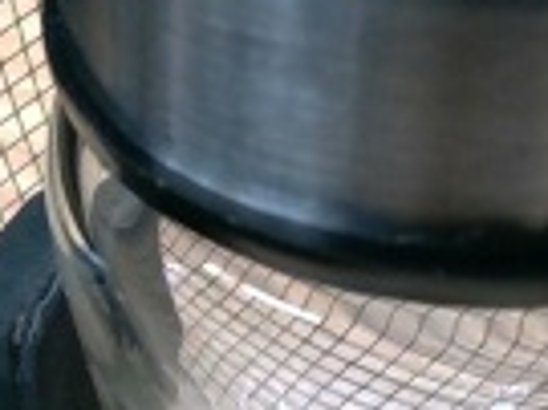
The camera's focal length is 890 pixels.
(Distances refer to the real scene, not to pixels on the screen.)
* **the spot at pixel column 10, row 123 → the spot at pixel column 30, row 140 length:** 23 mm.
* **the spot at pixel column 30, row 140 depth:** 499 mm.
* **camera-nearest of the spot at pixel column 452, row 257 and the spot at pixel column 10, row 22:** The spot at pixel column 452, row 257.
